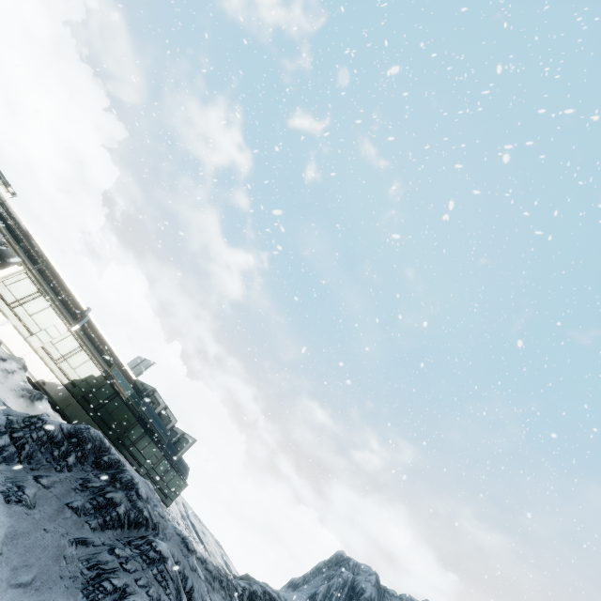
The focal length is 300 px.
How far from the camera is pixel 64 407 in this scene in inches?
659

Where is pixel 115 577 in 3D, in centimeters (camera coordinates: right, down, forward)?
(-215, 321, 349)

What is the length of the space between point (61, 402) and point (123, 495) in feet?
52.3

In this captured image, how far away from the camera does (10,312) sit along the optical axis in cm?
1491

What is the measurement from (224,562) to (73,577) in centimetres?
5817

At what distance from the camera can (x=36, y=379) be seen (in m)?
15.8

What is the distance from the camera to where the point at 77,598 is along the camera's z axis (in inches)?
121

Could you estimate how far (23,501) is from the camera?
3.49 metres

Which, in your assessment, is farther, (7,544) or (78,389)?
(78,389)

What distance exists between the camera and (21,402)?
11914 mm

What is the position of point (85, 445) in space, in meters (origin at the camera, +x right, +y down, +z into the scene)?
(-3.56, 2.40, 4.98)

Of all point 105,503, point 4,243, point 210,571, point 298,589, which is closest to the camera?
point 105,503

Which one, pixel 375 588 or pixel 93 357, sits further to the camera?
pixel 375 588

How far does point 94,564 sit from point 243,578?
1454cm

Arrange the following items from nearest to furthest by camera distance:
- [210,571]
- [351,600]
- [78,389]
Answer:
[210,571] → [78,389] → [351,600]

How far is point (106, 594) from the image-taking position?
3.24 meters

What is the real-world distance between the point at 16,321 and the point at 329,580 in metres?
35.8

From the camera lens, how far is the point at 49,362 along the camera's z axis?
53.0 feet

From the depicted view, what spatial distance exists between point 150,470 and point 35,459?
1995cm

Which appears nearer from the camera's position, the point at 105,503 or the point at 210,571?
the point at 105,503

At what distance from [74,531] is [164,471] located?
20993 mm

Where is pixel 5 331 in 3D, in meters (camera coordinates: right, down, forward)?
(-14.53, 1.50, 14.78)

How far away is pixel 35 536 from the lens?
129 inches
